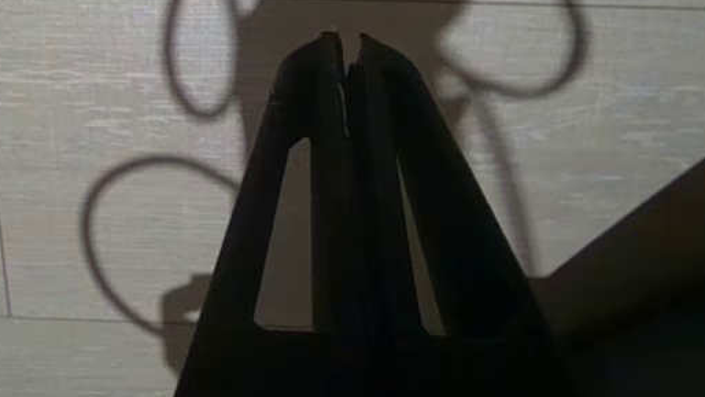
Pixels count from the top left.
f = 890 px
Q: So how far is the point at (657,89) from the point at (593,100)? In mm, please. Answer in a sentence.
A: The direct distance between the point at (657,89) and the point at (593,100) works out to 33 millimeters.
Q: Between the point at (627,87) and the point at (126,147), what's the distance? In mm, please. Answer in a sentence.
A: In the real scene, the point at (627,87) and the point at (126,147) are separated by 263 millimeters, point to point.
Q: Taking depth into account, what's the distance between the point at (169,202) and the point at (73,368)? In mm, please. Answer in a sentence.
A: The point at (73,368) lies at a distance from the point at (169,202) of about 131 millimeters.
Q: distance from camera to the point at (593,100)? In mm, please. Answer in a sentence.
A: Along the camera's viewing axis, the point at (593,100) is 471 millimeters out.
Q: How far does the camera sit from the point at (670,116)? In mm, please. Answer in a sentence.
A: The estimated depth of the point at (670,116) from the camera is 479 millimeters.
Q: I want to know how far the point at (169,202) is from the camera. In mm, please. Answer in a sentence.
A: The camera is separated from the point at (169,202) by 482 millimeters.
Q: Distance of the point at (126,147) from the lens? In mm, please. Answer in a sentence.
A: The depth of the point at (126,147) is 464 millimeters.
